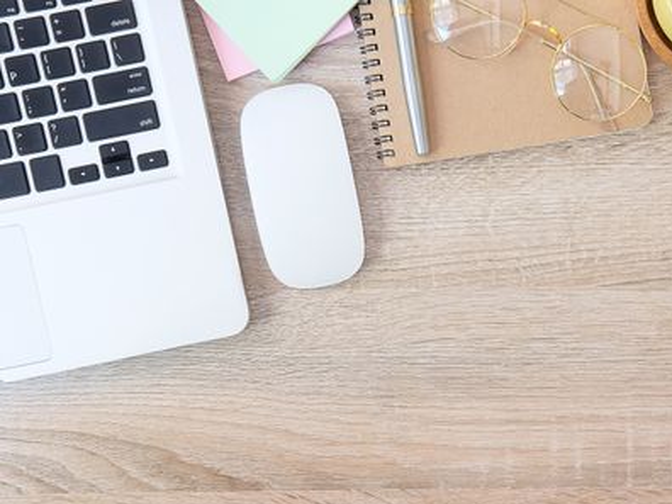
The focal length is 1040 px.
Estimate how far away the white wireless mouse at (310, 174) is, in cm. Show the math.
Opposite edges: (280, 85), (324, 288)
Physical size ~ 14.6 cm
Size in the image = sqrt((324 - 280)**2 + (288 - 85)**2) = 208 px
Distance from the camera = focal length * physical size / size in the image = 1040 * 14.6 / 208 = 73.0 cm
